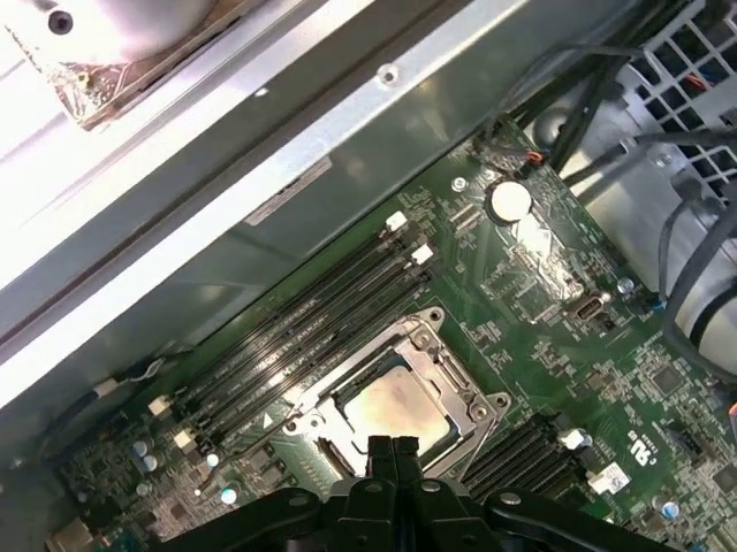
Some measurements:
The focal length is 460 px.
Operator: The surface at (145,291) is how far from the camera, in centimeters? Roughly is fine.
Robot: 9 cm
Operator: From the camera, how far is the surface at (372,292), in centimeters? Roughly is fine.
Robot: 23 cm
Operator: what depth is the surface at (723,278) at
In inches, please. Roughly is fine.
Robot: 10 in
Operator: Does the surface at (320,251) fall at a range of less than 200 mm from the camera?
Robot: no
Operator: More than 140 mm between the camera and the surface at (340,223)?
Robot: yes
